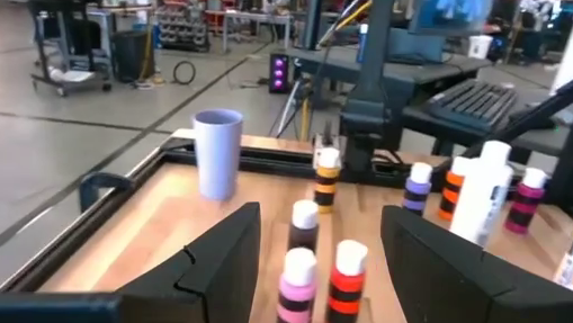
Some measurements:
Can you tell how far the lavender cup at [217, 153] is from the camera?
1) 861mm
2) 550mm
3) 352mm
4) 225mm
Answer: 2
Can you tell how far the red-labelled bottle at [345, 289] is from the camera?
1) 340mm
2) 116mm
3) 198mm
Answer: 1
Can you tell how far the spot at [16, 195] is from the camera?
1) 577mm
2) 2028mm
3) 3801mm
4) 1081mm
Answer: 2
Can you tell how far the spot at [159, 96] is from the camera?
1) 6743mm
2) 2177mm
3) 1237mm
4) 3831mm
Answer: 4
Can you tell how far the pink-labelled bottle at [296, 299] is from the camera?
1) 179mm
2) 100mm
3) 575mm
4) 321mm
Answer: 4
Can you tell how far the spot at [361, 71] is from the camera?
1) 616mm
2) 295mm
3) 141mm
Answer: 1
